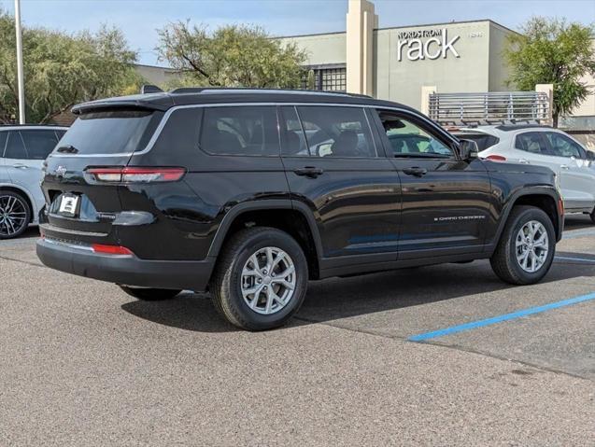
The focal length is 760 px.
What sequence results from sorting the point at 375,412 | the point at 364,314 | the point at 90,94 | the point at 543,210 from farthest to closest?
the point at 90,94, the point at 543,210, the point at 364,314, the point at 375,412

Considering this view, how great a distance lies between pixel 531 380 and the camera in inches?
185

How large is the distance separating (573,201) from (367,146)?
748 cm

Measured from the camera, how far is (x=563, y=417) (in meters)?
4.10

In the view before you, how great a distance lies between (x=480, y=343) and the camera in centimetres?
547

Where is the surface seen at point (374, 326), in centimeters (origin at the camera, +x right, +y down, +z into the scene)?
(61, 82, 605)

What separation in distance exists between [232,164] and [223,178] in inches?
5.8

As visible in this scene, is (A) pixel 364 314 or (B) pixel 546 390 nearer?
(B) pixel 546 390

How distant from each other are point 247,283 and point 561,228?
4007mm

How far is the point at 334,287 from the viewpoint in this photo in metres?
7.83

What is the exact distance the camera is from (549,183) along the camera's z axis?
795 centimetres

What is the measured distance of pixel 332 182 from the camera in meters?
6.19

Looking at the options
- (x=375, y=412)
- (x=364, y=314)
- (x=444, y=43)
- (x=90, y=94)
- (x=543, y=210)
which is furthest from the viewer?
(x=444, y=43)

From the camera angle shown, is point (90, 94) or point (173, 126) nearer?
point (173, 126)

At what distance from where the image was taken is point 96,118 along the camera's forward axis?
6.10 metres

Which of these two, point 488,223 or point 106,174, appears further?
point 488,223

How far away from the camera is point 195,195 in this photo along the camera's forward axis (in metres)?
5.50

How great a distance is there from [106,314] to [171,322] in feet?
2.15

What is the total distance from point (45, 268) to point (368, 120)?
439 centimetres

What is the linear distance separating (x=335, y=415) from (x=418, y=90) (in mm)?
44014

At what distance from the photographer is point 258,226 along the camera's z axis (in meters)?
6.01

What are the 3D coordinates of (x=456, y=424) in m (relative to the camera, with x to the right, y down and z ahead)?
(0.84, 1.06, 4.01)

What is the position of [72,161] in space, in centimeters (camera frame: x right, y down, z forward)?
(-175, -48, 590)
